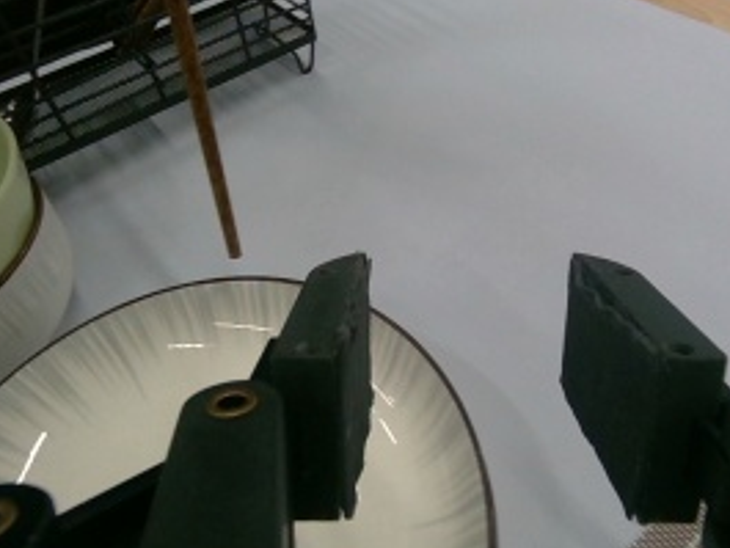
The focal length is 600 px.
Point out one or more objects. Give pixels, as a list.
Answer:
- chopstick (196, 92)

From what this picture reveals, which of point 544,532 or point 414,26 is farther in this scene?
point 414,26

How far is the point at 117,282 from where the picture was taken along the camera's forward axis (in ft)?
0.98

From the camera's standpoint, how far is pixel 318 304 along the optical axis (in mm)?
90

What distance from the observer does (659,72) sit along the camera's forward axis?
1.133 feet

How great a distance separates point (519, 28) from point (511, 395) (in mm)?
278

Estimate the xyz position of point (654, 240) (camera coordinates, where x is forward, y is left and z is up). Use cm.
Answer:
(26.4, -13.3, 1.5)

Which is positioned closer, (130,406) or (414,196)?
(130,406)

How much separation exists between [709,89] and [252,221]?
269mm

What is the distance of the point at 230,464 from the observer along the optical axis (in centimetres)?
6.3

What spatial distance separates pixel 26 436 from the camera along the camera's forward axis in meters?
0.22

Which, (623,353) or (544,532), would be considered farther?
(544,532)

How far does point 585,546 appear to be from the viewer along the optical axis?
18.9 cm

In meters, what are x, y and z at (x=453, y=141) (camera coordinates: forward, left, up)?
(0.331, -0.050, 0.074)

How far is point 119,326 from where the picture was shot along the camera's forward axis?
232mm

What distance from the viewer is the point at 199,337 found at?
0.783ft

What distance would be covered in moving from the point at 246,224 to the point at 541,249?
0.15 m
